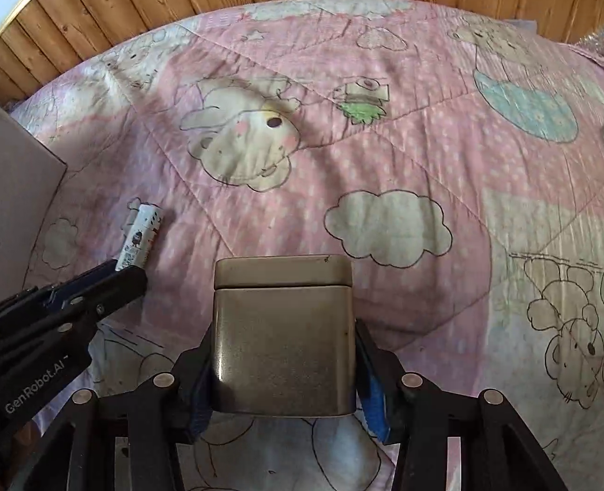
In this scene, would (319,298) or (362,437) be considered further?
(362,437)

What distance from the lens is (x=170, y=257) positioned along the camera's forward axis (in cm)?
15.6

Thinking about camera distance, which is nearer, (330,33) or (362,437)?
(362,437)

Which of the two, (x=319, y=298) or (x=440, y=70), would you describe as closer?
(x=319, y=298)

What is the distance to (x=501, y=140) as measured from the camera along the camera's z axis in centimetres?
15.3

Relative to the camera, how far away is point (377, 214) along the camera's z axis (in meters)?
0.147

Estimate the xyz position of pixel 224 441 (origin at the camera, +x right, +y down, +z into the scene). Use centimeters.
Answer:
(-3.7, 9.7, 11.5)

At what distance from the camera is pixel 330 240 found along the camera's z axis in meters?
0.145

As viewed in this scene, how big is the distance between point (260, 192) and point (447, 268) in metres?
0.110

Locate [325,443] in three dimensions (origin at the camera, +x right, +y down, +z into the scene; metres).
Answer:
(0.012, 0.090, 0.109)

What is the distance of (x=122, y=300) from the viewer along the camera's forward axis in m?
0.132

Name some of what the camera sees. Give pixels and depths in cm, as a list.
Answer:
- brass-coloured metal tin (282, 335): 8.4 cm

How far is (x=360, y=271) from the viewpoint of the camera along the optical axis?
0.450 feet

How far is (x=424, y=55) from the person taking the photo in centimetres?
19.3

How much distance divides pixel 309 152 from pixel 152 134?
136 millimetres

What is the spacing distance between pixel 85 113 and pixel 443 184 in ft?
1.264

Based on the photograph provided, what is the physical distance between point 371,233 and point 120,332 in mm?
157

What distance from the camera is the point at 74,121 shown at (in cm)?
25.5
